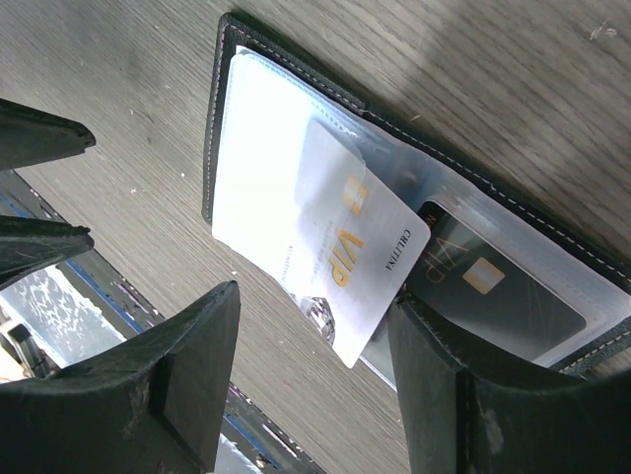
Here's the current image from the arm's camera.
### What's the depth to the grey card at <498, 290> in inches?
~4.9 inches

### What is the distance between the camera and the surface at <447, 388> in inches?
~3.1 inches

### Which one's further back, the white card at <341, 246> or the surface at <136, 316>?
The surface at <136, 316>

